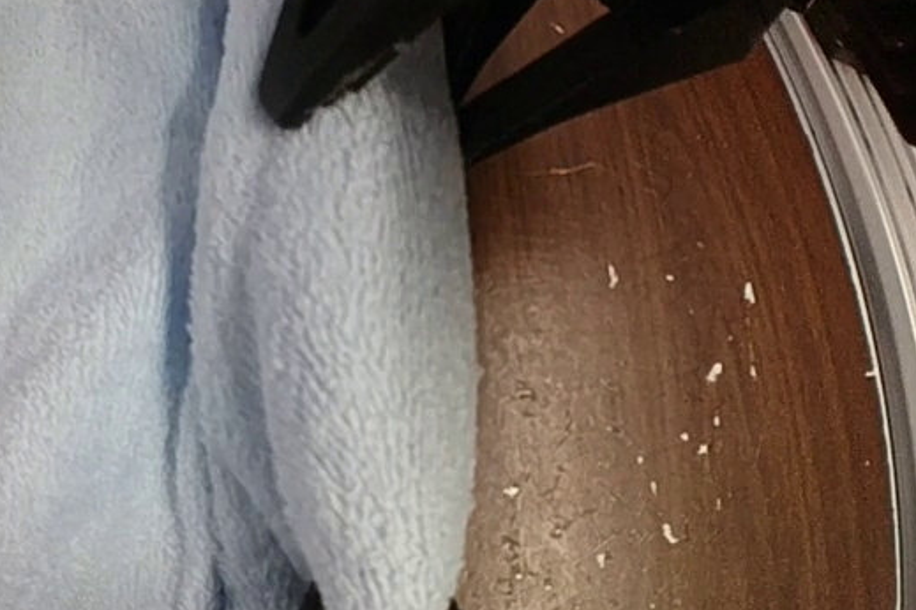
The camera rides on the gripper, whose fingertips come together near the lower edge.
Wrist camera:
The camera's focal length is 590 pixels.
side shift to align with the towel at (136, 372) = left: 4.5 cm
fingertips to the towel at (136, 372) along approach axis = 2.4 cm
